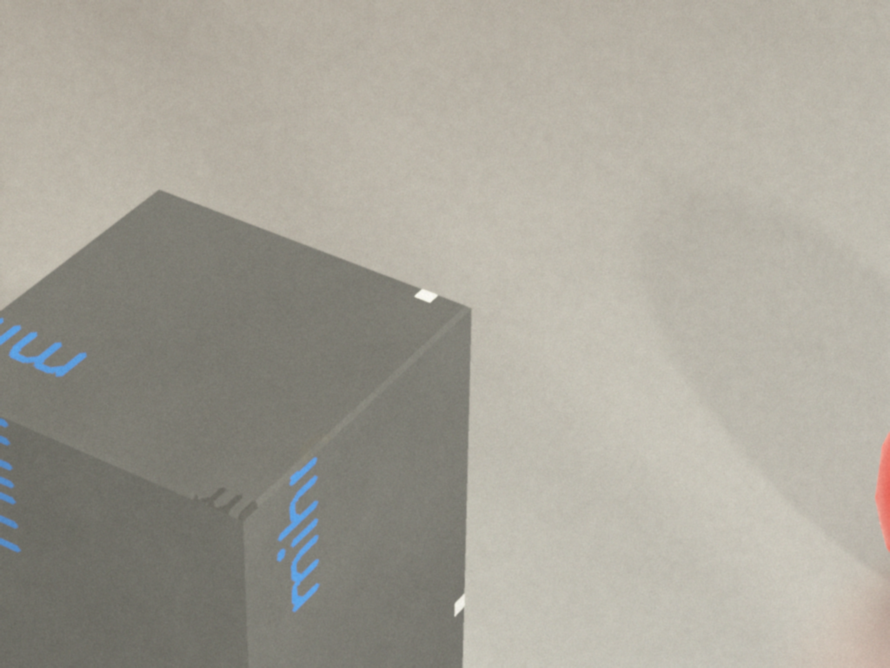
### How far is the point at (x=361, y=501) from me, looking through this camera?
Approx. 19.1 inches

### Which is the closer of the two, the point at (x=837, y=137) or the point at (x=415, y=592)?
The point at (x=415, y=592)

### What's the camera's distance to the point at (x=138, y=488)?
Approx. 18.2 inches

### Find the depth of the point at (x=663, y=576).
Approx. 29.1 inches

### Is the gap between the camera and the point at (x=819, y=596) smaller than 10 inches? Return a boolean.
False

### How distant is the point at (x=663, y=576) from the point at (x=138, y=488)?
Approx. 11.8 inches

